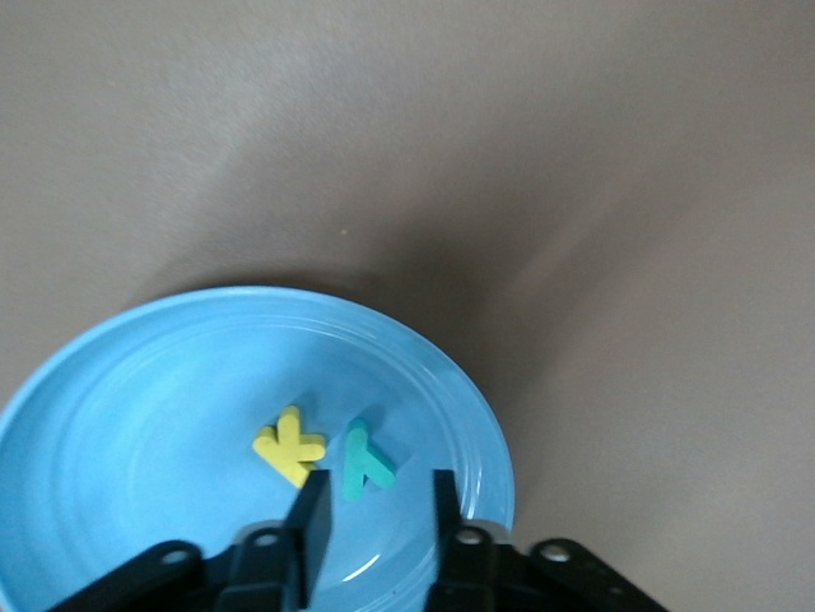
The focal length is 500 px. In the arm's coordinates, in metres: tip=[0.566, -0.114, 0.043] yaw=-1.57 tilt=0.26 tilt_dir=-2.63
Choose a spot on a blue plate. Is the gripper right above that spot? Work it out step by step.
Blue plate: pixel (152, 421)
Spot straight below the gripper: (372, 432)
Offset right in the picture ≈ -0.086 m
Offset up in the picture ≈ 0.011 m
Picture right, in the arm's axes = (cos(yaw), sin(yaw)) = (cos(-1.57), sin(-1.57)) = (0.001, -1.000)
Picture up, in the arm's axes = (-sin(yaw), cos(yaw)) = (1.000, 0.001)
Move = offset right * picture right + offset up * picture up = -0.086 * (0.001, -1.000) + 0.011 * (1.000, 0.001) = (0.011, 0.086) m
Target = tip + move = (0.566, -0.114) + (0.011, 0.086) = (0.577, -0.028) m
Distance to move = sqrt(0.011^2 + 0.086^2) = 0.087 m
Lined up (within 0.02 m)? 0.087 >= 0.02, so no
